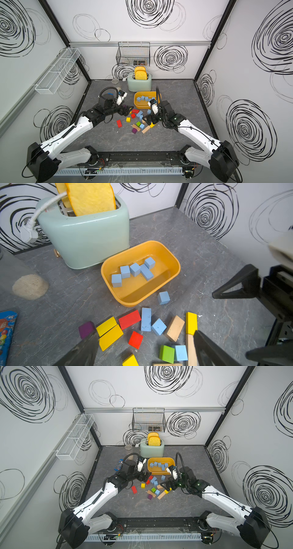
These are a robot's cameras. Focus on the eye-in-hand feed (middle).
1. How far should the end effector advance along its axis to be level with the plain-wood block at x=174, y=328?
13.0 cm from the fingertips.
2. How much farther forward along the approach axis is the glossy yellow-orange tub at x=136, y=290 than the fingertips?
22.7 cm from the fingertips.
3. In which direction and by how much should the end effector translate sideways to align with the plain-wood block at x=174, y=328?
Should be 8.1 cm to the right.
